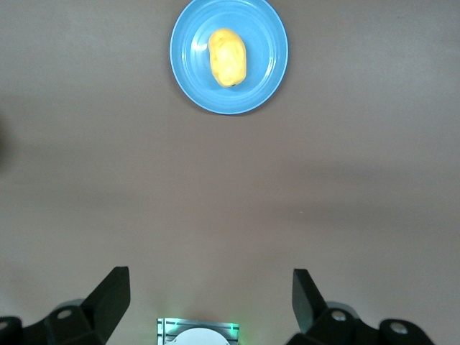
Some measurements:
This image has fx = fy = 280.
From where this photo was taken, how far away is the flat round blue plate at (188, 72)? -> 488 mm
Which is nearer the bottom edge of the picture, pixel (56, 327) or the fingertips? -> pixel (56, 327)
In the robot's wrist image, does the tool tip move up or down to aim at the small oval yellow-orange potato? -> up
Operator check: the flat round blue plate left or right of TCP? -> left
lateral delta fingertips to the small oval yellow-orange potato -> right by 6 mm
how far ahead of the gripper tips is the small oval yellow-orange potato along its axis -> 304 mm
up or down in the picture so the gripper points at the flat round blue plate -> up
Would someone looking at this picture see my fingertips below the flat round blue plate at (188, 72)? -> yes
